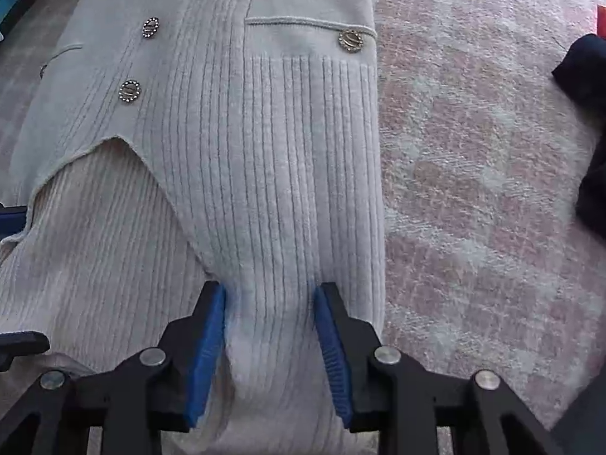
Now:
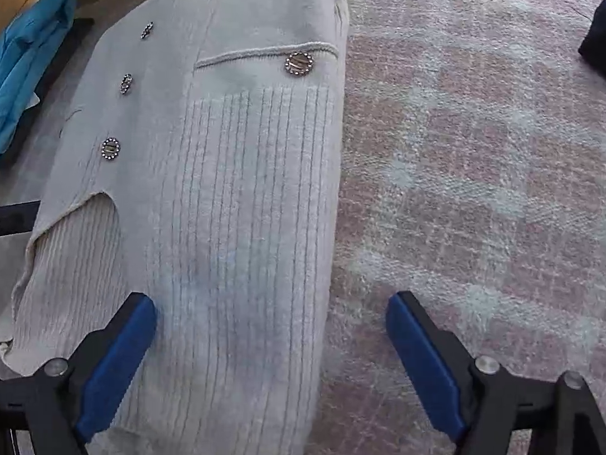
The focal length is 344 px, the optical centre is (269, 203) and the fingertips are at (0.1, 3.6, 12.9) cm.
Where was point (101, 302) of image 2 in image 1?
[107, 258]
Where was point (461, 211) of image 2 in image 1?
[457, 181]
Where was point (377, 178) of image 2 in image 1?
[390, 146]
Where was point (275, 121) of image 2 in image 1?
[338, 89]
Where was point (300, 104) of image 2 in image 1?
[356, 78]
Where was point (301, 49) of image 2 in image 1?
[352, 29]
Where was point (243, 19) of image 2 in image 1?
out of view
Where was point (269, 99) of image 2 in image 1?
[329, 68]
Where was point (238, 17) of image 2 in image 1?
out of view
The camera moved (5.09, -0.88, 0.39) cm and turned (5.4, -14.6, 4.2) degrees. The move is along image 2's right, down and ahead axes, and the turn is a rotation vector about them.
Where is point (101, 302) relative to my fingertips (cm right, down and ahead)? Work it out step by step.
Match in image 1: (107, 258)
Lens distortion: significant, but it mostly cancels in the depth
Without the rotation = (107, 258) rotated by (-5.4, 14.6, -4.2) degrees = (208, 294)
Parallax in x = 208 - 101 = 107 px
Pixels from centre = 208 - 269 = -61 px
Depth = (focal length * move right - pixels from centre * move ahead) / parallax = (344 * 5.09 - (-61) * 0.39) / 107 = (1750.96 - (-23.79)) / 107 = 1774.75 / 107 = 16.6 cm
Right of the camera ≈ -9.2 cm
Down from the camera ≈ 5.4 cm
Offset = (right, down, depth) - fingertips = (-9.2, 5.4, 16.6) - (0.1, 3.6, 12.9) = (-9.3, 1.8, 3.7) cm
Between the fingers? no
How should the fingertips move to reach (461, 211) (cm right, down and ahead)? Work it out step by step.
Match in image 1: (457, 181)
Lens distortion: too large to triangulate
Estimated depth ≈ 11.6 cm
Right of the camera ≈ 7.3 cm
Down from the camera ≈ 0.3 cm
Offset = (right, down, depth) - fingertips = (7.3, 0.3, 11.6) - (0.1, 3.6, 12.9) = (7.2, -3.3, -1.3) cm
Between the fingers? no
